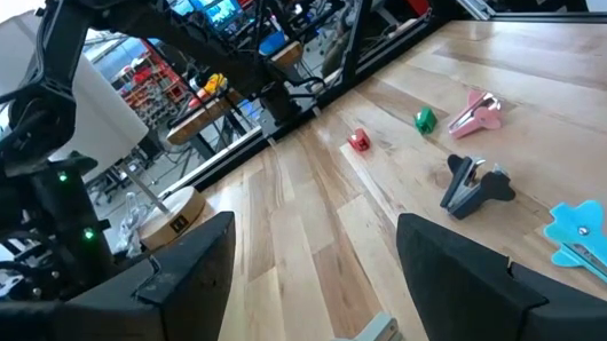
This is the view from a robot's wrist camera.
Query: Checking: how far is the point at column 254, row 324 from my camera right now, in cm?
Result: 36.2 cm.
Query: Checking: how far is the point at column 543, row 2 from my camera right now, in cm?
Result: 74.4 cm.
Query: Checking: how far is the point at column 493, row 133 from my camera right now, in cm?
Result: 38.7 cm.
